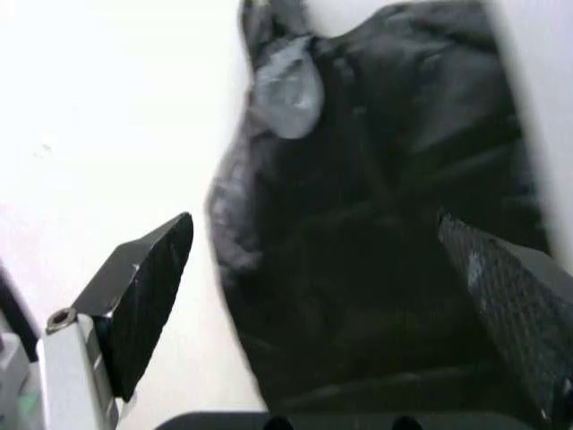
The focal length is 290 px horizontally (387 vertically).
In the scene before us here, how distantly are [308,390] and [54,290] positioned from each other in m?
0.56

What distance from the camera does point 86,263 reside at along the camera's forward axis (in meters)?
0.53

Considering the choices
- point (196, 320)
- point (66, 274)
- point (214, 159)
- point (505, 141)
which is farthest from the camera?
point (66, 274)

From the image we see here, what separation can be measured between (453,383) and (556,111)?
0.20 meters

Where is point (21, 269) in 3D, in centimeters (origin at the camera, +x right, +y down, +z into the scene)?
(-55.9, 8.4, 61.4)

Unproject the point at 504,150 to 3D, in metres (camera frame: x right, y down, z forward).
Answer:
(0.166, -0.038, 0.217)

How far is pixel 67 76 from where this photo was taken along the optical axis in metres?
0.43

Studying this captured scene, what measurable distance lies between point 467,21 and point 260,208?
0.21 m

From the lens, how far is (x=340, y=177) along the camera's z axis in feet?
0.85

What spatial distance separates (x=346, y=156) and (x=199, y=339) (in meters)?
0.35

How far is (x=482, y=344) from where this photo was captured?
10.63 inches

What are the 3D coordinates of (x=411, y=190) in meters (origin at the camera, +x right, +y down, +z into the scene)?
(0.108, -0.017, 0.247)

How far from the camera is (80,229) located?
51.0 centimetres

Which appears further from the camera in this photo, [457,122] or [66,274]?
[66,274]

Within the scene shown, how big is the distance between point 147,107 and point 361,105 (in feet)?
0.96

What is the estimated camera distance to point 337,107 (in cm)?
24.6

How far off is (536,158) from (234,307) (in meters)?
0.32

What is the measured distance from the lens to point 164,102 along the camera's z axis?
0.38 metres

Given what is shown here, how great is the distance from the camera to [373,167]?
9.69 inches

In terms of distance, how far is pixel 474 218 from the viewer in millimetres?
243

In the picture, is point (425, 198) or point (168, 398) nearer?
point (425, 198)

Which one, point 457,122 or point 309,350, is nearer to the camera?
point 457,122

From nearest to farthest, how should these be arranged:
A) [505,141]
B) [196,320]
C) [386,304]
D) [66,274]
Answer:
1. [505,141]
2. [386,304]
3. [196,320]
4. [66,274]
